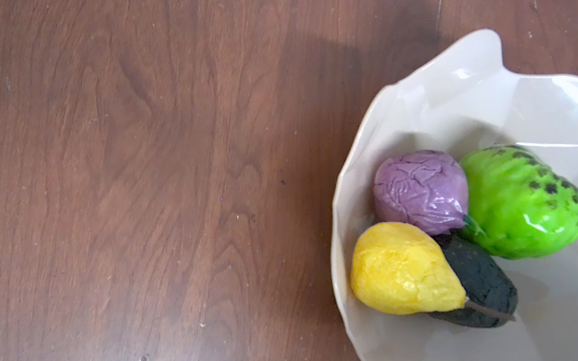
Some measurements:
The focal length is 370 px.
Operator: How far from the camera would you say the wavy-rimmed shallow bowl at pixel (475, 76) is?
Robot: 31.3 cm
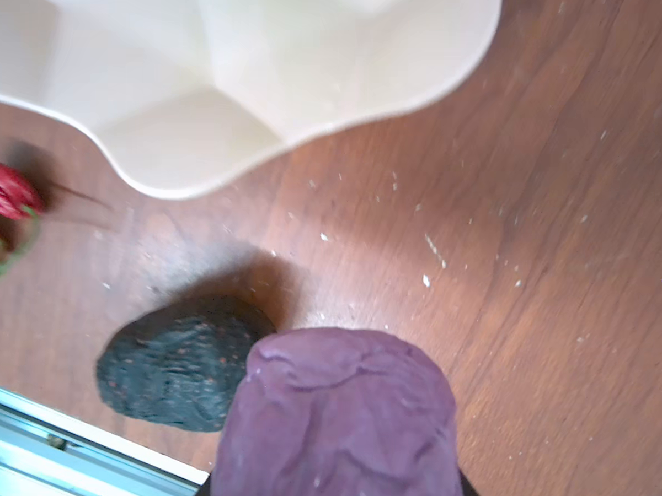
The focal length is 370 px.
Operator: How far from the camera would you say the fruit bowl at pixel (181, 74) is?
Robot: 15.5 cm
